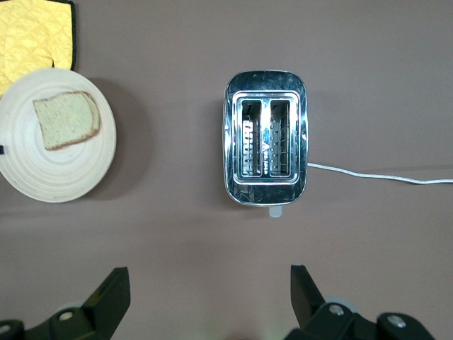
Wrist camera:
width of the toast at pixel (66,120)? Answer: 5.7in.
distance from camera to the toast at pixel (66,120)? Answer: 25.6in.
How much distance separates the camera from the plate at pixel (64,176)? Answer: 26.4in.
